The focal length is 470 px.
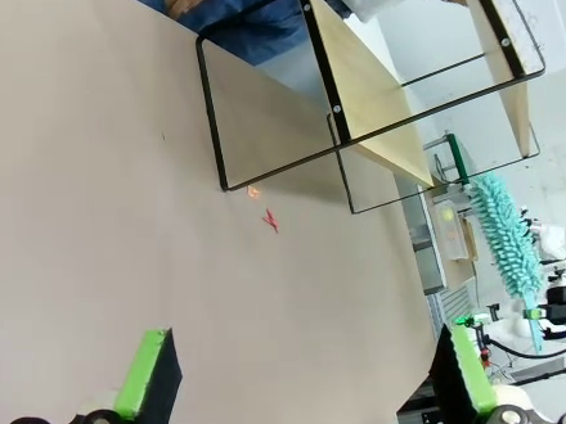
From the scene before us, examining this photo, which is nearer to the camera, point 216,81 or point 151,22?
point 151,22

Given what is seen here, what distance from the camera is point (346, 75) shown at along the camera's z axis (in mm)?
506

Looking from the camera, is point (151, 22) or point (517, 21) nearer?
point (517, 21)

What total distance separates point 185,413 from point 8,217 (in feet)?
0.719

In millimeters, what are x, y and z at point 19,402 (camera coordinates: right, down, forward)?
(-169, 124, 250)

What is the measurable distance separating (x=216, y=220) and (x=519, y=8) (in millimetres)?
383

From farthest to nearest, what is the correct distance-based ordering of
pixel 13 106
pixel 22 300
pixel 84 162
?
pixel 84 162 → pixel 13 106 → pixel 22 300

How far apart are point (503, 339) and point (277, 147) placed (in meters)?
1.862

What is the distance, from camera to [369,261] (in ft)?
2.862

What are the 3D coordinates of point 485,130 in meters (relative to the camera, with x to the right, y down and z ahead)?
(1.571, -0.627, 3.343)

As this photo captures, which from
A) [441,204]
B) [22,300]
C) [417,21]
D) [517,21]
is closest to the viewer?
[22,300]

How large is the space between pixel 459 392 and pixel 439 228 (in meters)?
2.081

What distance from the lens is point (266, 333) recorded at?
51.5cm

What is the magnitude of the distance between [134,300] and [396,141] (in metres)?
0.408

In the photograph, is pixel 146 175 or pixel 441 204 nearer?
pixel 146 175

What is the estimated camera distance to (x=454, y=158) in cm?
204.7

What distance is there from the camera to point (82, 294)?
0.323 m

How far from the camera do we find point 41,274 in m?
0.297

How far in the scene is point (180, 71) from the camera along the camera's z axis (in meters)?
0.515

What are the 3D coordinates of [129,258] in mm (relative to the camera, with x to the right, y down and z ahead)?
(-128, 40, 374)

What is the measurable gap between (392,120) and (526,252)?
1.463 ft

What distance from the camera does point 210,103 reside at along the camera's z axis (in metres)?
0.545

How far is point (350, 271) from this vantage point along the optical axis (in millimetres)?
777
